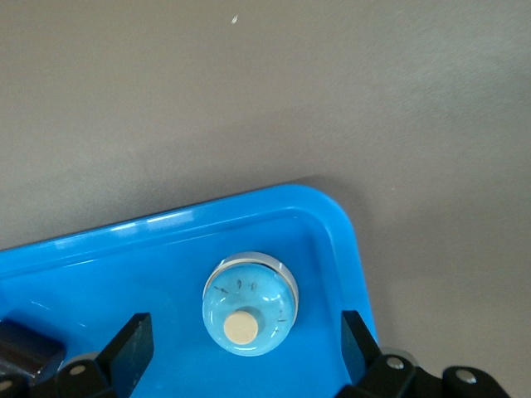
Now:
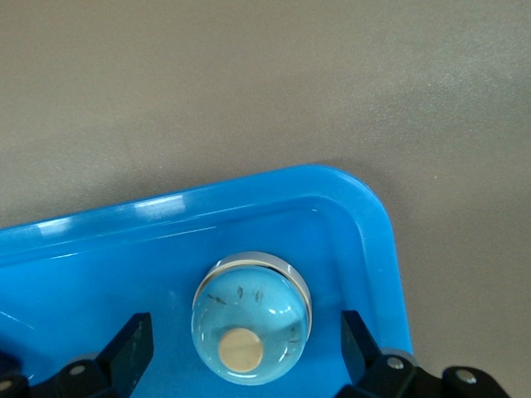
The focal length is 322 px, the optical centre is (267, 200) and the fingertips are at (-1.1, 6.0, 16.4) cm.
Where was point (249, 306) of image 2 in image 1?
[247, 294]
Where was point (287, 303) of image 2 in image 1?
[276, 292]
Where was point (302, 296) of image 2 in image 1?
[289, 286]
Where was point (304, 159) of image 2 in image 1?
[287, 177]
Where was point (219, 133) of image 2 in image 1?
[219, 158]
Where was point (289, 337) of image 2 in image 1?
[278, 317]
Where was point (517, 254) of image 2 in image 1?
[460, 247]
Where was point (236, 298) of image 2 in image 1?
[236, 288]
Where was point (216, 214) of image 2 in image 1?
[217, 224]
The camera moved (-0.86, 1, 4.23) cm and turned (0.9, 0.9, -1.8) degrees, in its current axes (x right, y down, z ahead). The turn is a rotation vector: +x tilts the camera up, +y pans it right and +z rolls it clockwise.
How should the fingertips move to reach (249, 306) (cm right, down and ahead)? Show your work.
In image 1: (247, 294)
Lens distortion: small, but there's too little parallax to triangulate reliably
Estimated depth ≈ 14.4 cm
Right of the camera = (x − centre x) × depth ÷ focal length = (249 − 267) × 14.4 ÷ 322 = -0.8 cm
Down from the camera = (y − centre y) × depth ÷ focal length = (306 − 200) × 14.4 ÷ 322 = 4.7 cm
Offset = (right, down, depth) − fingertips = (-0.8, 4.7, 14.4) − (-1.1, 6.0, 16.4) = (0.3, -1.3, -2.0) cm
Between the fingers? maybe
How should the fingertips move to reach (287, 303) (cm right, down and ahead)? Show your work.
In image 1: (276, 292)
Lens distortion: small
Corrected for the turn = (276, 292) rotated by (-0.9, -0.9, 1.8) degrees = (268, 298)
Parallax in x = 268 − 287 = -19 px
Pixels from centre = 268 − 267 = 1 px
Depth = (focal length × move right − pixels from centre × move ahead) ÷ parallax = (322 × (-0.86) − 1 × 4.23) ÷ (-19) = (-276.92 − 4.23) ÷ (-19) = -281.15 ÷ (-19) = 14.8 cm
Right of the camera = (x − centre x) × depth ÷ focal length = (287 − 267) × 14.8 ÷ 322 = 0.9 cm
Down from the camera = (y − centre y) × depth ÷ focal length = (303 − 200) × 14.8 ÷ 322 = 4.7 cm
Offset = (right, down, depth) − fingertips = (0.9, 4.7, 14.8) − (-1.1, 6.0, 16.4) = (2.0, -1.3, -1.6) cm
Between the fingers? maybe
